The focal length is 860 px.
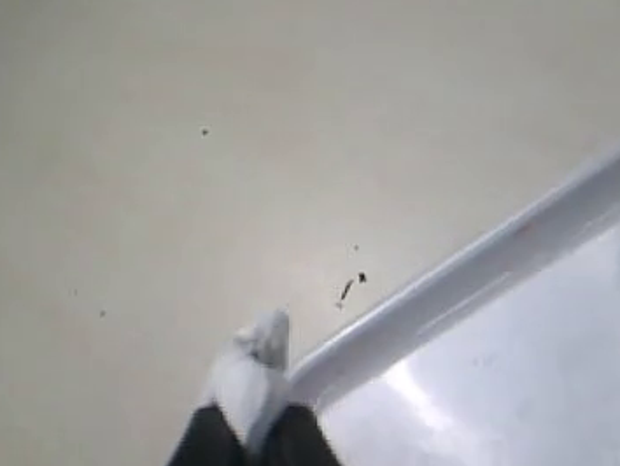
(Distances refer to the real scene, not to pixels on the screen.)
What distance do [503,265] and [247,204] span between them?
0.139 metres

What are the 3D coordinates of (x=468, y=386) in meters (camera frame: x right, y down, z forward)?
(0.051, 0.050, 0.285)

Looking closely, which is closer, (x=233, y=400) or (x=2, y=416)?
(x=233, y=400)

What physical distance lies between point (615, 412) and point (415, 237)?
0.325 ft

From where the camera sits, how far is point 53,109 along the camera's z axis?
0.549m

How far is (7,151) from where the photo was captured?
22.39 inches

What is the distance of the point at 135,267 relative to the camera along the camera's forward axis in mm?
429

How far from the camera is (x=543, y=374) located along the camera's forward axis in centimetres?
27.0

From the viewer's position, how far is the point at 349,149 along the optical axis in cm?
36.4

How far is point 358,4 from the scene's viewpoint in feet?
1.296

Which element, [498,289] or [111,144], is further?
[111,144]

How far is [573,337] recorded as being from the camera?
0.269 m

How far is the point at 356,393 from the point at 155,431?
10.8 cm

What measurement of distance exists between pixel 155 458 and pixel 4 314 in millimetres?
174

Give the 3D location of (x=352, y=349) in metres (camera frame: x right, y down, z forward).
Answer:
(0.015, 0.042, 0.314)

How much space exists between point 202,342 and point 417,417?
11.9 centimetres

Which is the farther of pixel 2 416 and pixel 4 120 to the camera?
pixel 4 120

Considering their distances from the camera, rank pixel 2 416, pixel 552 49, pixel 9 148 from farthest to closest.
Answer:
pixel 9 148
pixel 2 416
pixel 552 49

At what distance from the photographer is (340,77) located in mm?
384

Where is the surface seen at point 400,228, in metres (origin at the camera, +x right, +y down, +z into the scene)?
(0.034, -0.002, 0.331)

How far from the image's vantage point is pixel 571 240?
0.920 feet

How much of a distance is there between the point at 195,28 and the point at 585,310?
0.944ft

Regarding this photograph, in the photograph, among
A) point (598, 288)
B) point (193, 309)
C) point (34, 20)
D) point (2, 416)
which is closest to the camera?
point (598, 288)
